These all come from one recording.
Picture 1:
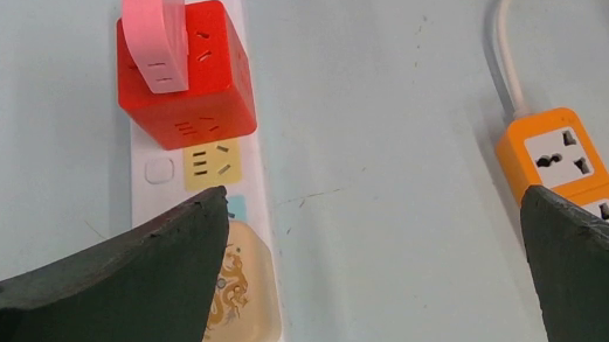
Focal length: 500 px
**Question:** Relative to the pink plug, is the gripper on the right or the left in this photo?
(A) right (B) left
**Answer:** (A) right

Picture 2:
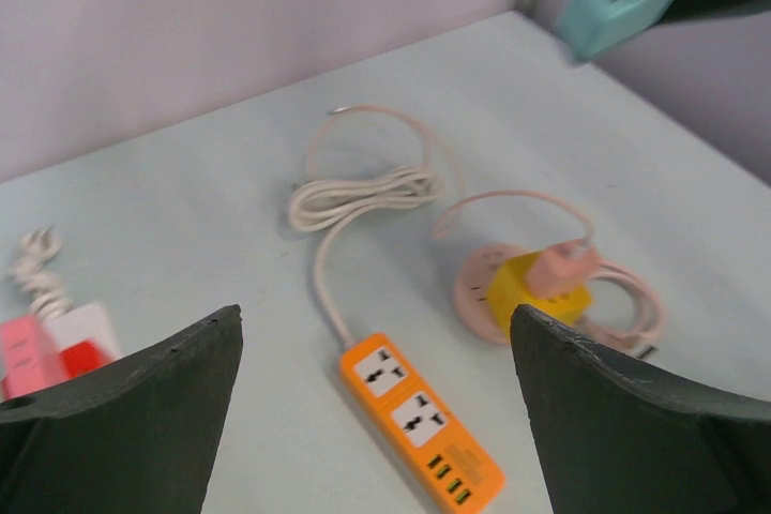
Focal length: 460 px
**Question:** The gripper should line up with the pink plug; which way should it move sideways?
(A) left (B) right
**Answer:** (B) right

